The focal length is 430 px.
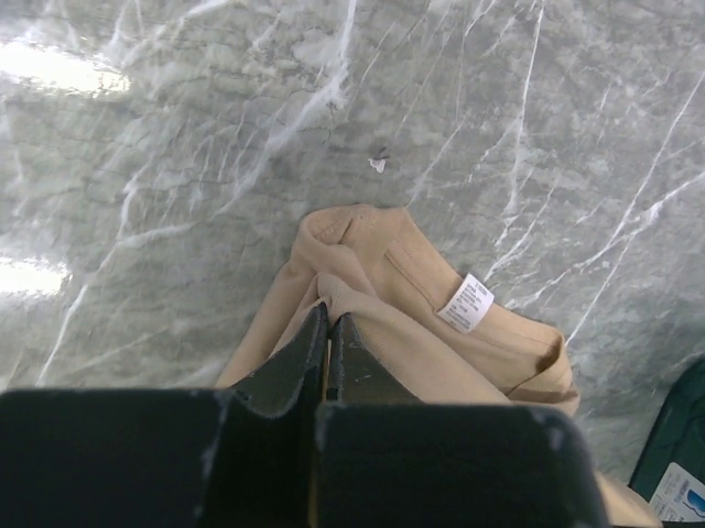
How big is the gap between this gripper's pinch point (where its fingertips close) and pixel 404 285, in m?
0.092

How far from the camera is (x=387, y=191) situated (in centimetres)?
21.8

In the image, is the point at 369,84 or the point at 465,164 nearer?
the point at 369,84

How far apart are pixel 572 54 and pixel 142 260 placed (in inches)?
9.83

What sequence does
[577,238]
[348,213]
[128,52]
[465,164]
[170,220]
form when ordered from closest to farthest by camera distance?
1. [128,52]
2. [170,220]
3. [348,213]
4. [465,164]
5. [577,238]

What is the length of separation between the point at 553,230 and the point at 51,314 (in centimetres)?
27.5

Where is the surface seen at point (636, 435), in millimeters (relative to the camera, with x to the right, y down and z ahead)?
(272, 160, 406)

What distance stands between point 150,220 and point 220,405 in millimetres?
161

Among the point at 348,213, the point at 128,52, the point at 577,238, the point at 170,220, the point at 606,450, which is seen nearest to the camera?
the point at 128,52

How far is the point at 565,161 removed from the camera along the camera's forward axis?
26.3cm

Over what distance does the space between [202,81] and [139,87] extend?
2.3 centimetres

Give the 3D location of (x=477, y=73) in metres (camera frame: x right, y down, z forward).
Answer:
(0.065, -0.099, 0.219)

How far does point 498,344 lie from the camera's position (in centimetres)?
27.9

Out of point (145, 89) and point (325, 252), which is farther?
point (325, 252)

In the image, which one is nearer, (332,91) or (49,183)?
(49,183)

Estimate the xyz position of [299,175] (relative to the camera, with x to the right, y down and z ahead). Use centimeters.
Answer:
(-2.4, -4.2, 19.7)

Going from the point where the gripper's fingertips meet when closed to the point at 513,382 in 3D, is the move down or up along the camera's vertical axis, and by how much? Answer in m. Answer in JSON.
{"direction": "down", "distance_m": 0.063}

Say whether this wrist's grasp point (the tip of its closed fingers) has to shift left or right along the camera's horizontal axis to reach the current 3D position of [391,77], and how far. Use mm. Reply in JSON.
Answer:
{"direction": "right", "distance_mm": 25}

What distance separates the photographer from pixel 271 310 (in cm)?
20.3

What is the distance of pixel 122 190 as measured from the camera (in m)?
0.170

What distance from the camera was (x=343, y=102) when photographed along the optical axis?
19.5 cm

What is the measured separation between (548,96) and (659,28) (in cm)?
9.4

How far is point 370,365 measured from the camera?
9.4 centimetres

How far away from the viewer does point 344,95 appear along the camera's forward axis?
0.194 meters

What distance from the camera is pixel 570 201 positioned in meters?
0.274

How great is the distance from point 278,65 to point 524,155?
14.9 centimetres

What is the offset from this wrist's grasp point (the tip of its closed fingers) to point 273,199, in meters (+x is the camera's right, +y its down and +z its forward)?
(-0.029, -0.048, 0.046)
